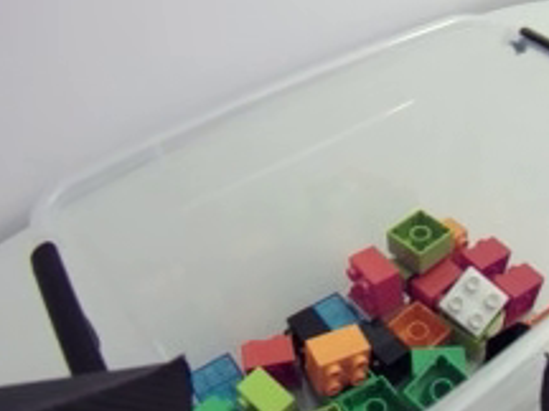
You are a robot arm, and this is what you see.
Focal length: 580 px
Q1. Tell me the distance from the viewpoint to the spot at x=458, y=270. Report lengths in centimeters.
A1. Its depth is about 36.0 centimeters.

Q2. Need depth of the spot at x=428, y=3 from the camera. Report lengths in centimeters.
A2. Maybe 67.1 centimeters.

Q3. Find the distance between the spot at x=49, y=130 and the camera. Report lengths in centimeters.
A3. Somewhere near 49.4 centimeters.

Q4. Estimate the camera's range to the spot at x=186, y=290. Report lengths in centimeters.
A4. The camera is 30.9 centimeters from the spot at x=186, y=290.

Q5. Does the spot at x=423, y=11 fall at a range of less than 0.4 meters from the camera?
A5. no

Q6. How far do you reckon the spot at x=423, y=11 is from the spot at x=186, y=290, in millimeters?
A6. Approximately 520 millimeters.

